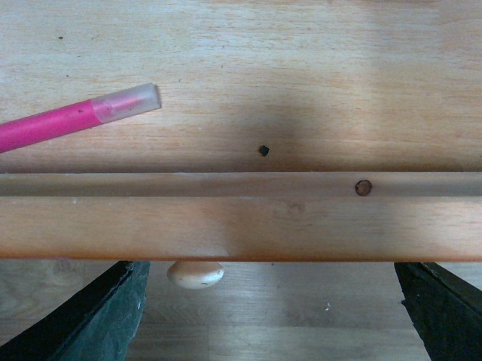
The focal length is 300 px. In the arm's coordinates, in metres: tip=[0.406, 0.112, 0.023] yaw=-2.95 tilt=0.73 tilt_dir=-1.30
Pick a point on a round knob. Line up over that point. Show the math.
Round knob: pixel (196, 274)
Where the gripper would land: (264, 251)
Offset right in the picture ≈ -0.027 m
Offset up in the picture ≈ -0.010 m
Picture right, in the arm's axes = (cos(yaw), sin(yaw)) = (cos(-2.95), sin(-2.95)) = (-0.982, -0.190)
Picture up, in the arm's axes = (-sin(yaw), cos(yaw)) = (0.190, -0.982)
Move = offset right × picture right + offset up × picture up = -0.027 × (-0.982, -0.190) + (-0.010) × (0.190, -0.982) = (0.025, 0.015) m
Goal = tip + move = (0.406, 0.112) + (0.025, 0.015) = (0.431, 0.127) m
Distance to move = √(0.025² + 0.015²) = 0.029 m
Lined up before the move (within 0.02 m)? 0.029 ≥ 0.02, so no
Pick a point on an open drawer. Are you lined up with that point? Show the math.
Open drawer: pixel (241, 218)
Where the gripper would land: (264, 251)
Offset right in the picture ≈ -0.006 m
Offset up in the picture ≈ 0.008 m
Picture right, in the arm's axes = (cos(yaw), sin(yaw)) = (cos(-2.95), sin(-2.95)) = (-0.982, -0.190)
Picture up, in the arm's axes = (-sin(yaw), cos(yaw)) = (0.190, -0.982)
Move = offset right × picture right + offset up × picture up = -0.006 × (-0.982, -0.190) + 0.008 × (0.190, -0.982) = (0.007, -0.007) m
Goal = tip + move = (0.406, 0.112) + (0.007, -0.007) = (0.413, 0.105) m
Distance to move = √(0.007² + (-0.007)²) = 0.010 m
Lined up (within 0.02 m)? 0.010 < 0.02, so yes
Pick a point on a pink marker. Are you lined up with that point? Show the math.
Pink marker: pixel (76, 118)
Where the gripper would land: (264, 251)
Offset right in the picture ≈ -0.100 m
Offset up in the picture ≈ 0.067 m
Picture right, in the arm's axes = (cos(yaw), sin(yaw)) = (cos(-2.95), sin(-2.95)) = (-0.982, -0.190)
Picture up, in the arm's axes = (-sin(yaw), cos(yaw)) = (0.190, -0.982)
Move = offset right × picture right + offset up × picture up = -0.100 × (-0.982, -0.190) + 0.067 × (0.190, -0.982) = (0.111, -0.047) m
Goal = tip + move = (0.406, 0.112) + (0.111, -0.047) = (0.517, 0.065) m
Distance to move = √(0.111² + (-0.047)²) = 0.121 m
Lined up (within 0.02 m)? 0.121 ≥ 0.02, so no
